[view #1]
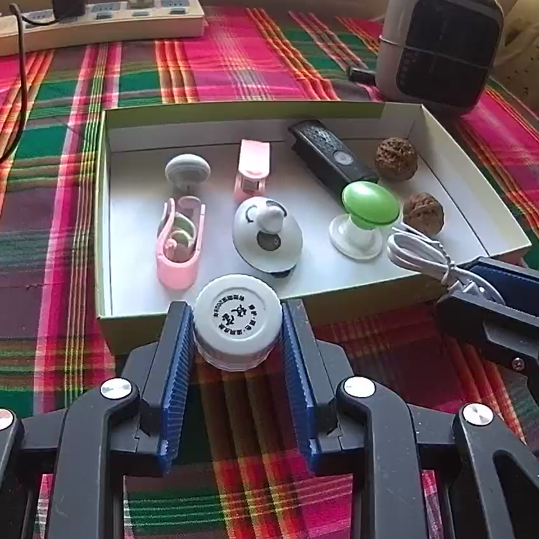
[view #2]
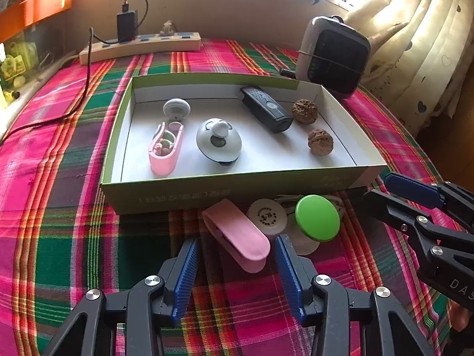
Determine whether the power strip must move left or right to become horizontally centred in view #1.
Right
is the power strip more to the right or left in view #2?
Left
